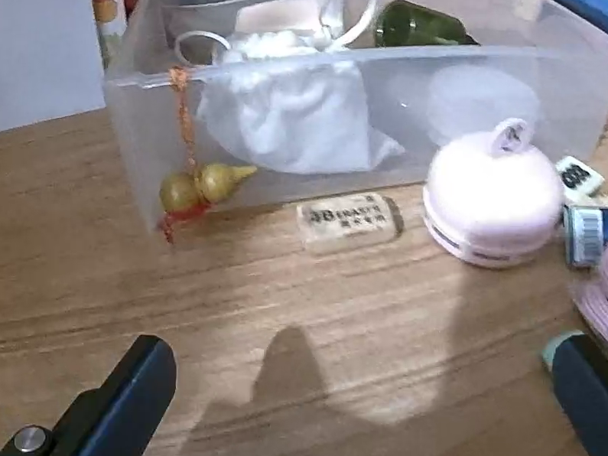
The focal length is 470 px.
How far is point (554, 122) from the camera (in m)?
0.23
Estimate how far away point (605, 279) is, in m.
0.17
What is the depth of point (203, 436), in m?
0.13
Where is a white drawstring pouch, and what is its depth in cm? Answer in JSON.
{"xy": [294, 118], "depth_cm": 18.9}
